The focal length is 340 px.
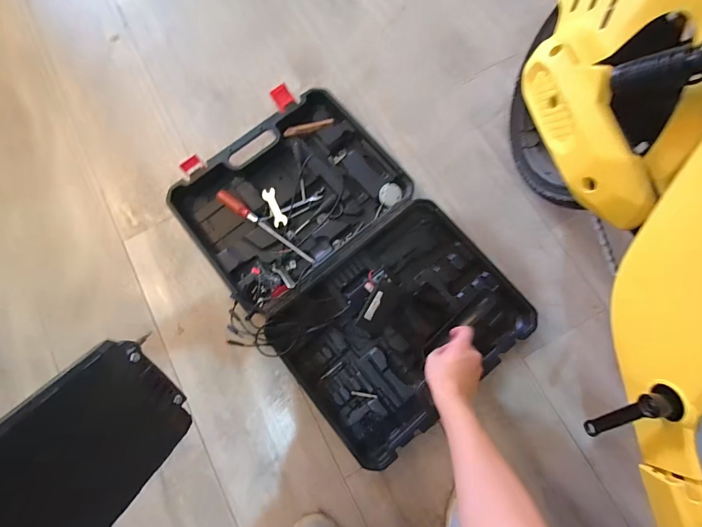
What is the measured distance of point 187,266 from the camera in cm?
70.4

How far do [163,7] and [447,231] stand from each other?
0.87 m

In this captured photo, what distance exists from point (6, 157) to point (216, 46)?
0.53 metres

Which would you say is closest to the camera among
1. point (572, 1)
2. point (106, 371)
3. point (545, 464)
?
point (106, 371)

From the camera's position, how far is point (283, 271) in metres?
0.69

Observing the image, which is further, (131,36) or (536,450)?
(131,36)

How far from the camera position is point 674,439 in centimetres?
39.1

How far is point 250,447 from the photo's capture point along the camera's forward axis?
0.63 m

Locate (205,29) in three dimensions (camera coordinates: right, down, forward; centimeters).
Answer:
(-35.6, -57.3, 84.3)

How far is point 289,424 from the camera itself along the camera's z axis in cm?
64.1

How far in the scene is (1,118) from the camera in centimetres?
77.5

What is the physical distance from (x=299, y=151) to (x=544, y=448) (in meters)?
0.74

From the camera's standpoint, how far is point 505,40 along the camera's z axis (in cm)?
81.0

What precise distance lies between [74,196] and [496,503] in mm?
931

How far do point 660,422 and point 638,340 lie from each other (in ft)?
0.31

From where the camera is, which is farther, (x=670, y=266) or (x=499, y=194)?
(x=499, y=194)

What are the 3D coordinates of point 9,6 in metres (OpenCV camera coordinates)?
(-0.829, -0.624, 0.836)

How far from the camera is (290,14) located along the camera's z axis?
0.86m

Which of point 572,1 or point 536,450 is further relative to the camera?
point 536,450

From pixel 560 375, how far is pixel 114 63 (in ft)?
3.90

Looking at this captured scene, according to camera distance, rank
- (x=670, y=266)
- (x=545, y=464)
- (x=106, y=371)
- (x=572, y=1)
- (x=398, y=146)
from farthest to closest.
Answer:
1. (x=398, y=146)
2. (x=545, y=464)
3. (x=572, y=1)
4. (x=670, y=266)
5. (x=106, y=371)

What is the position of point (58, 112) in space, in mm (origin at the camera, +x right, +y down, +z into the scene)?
(-675, -350, 796)

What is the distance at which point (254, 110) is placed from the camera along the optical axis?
31.40 inches
